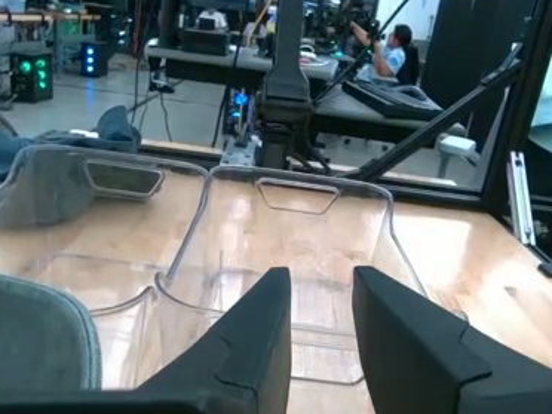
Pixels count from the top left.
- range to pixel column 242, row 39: 133.6 centimeters
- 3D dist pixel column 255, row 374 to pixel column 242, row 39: 136.8 centimeters
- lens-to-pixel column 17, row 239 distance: 48.3 centimeters
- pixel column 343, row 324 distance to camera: 42.8 centimeters
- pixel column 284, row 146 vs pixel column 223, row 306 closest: Pixel column 223, row 306
